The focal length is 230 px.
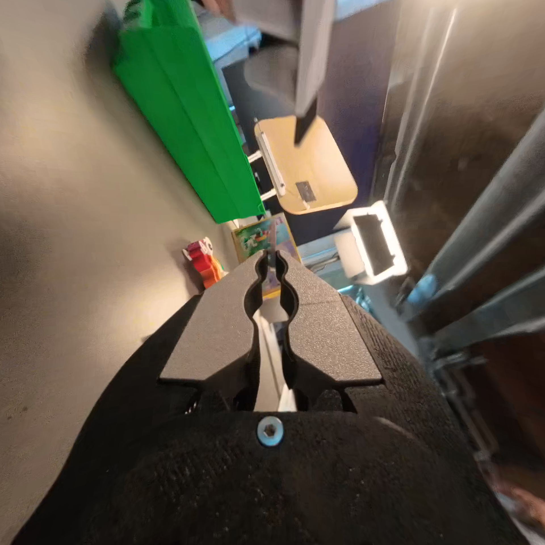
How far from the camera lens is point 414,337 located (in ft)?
15.125

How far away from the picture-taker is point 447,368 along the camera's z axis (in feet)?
13.258

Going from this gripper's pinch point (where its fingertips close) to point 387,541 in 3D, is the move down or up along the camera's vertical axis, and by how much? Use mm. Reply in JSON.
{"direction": "down", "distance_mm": 57}

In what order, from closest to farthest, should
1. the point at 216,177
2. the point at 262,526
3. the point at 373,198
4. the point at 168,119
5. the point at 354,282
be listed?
the point at 262,526 → the point at 168,119 → the point at 216,177 → the point at 354,282 → the point at 373,198

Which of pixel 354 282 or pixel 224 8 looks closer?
pixel 224 8

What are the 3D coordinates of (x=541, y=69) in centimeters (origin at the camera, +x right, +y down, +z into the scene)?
(205.1, -154.9, 174.4)

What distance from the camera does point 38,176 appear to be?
0.123 m

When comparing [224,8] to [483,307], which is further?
[483,307]

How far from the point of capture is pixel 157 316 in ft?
0.591

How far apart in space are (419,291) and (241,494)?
4.376 meters

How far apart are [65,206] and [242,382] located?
0.146 metres

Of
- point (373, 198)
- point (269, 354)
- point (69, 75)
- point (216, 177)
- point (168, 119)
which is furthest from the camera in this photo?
point (373, 198)

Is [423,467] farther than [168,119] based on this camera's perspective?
No

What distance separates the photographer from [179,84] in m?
0.266

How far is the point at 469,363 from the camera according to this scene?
11.164 feet

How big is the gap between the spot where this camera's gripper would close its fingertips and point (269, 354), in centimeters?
43.8

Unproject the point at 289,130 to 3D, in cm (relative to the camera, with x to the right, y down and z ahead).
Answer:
(5.2, -43.9, 70.7)

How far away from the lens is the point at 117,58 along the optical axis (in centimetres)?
25.6

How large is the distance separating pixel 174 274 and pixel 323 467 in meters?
0.218

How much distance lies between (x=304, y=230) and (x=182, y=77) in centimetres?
220.8

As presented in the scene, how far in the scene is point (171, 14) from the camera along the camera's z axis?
0.349 m

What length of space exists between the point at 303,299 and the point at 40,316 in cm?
11.6

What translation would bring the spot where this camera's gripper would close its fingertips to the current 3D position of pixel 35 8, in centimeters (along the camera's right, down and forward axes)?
(-17.3, -17.9, 1.4)

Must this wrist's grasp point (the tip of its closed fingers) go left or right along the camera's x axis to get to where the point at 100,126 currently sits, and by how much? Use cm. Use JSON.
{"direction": "left", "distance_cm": 14.5}

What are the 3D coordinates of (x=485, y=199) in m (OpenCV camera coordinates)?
(1.895, -0.645, 2.034)

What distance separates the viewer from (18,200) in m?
0.109

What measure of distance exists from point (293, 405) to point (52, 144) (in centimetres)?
63.2
